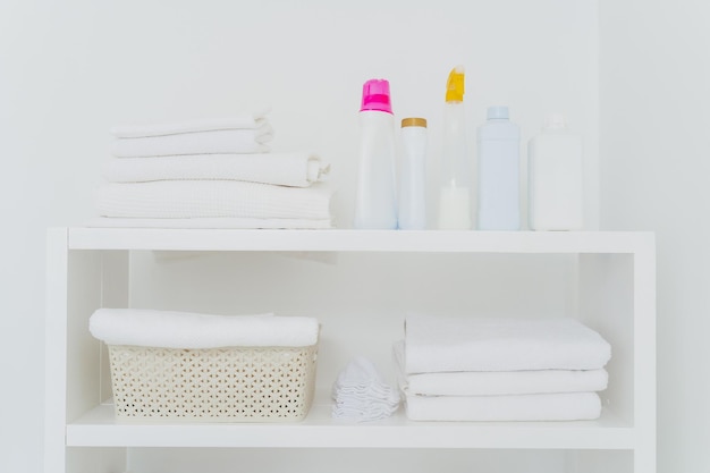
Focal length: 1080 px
the light blue plastic bottle at (x=499, y=172) grip opening: 0.07 m.
width of the white plastic bottle at (x=455, y=160) in scene: 0.05 m.
breadth of the white bottle with pink cap at (x=377, y=160): 0.06 m.
distance from camera to the white woven basket: 1.85 m.
real length of the white bottle with pink cap at (x=377, y=160): 0.26 m.
the white plastic bottle at (x=455, y=160) / the folded white towel at (x=213, y=224) larger: The folded white towel.
3D distance between the white plastic bottle at (x=455, y=160) and the white woven basket at (x=214, y=383): 0.57 m.
